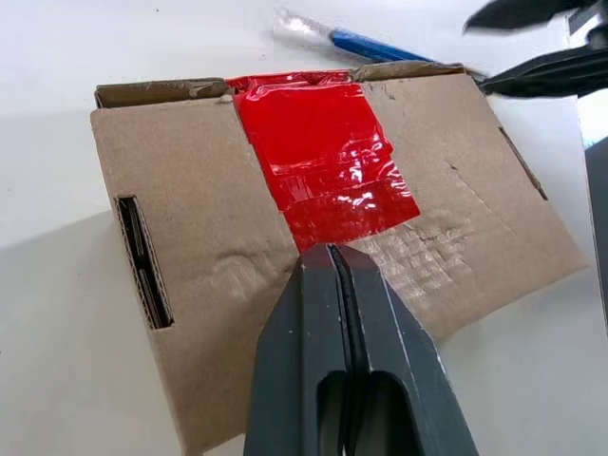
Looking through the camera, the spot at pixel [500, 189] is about 13 centimetres away.
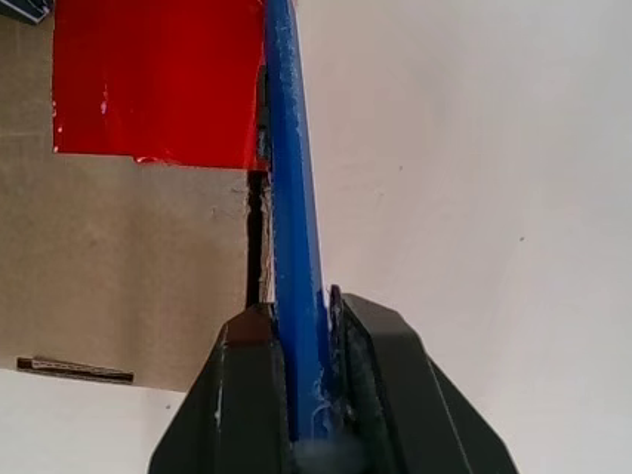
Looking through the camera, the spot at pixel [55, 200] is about 14 centimetres away.
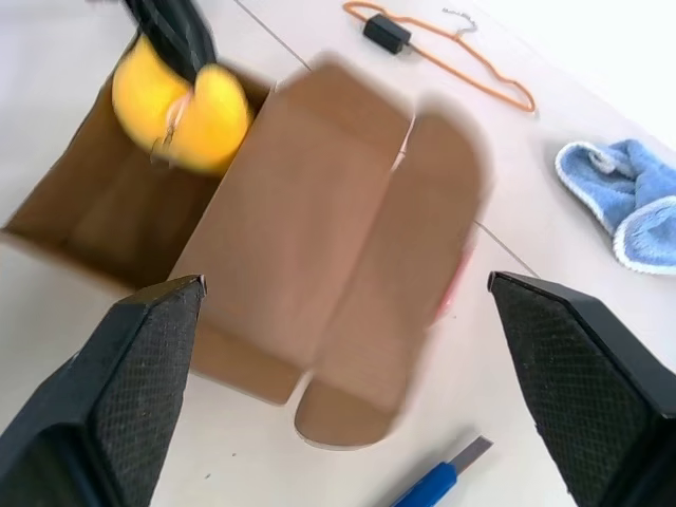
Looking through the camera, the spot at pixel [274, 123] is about 23 centimetres away.
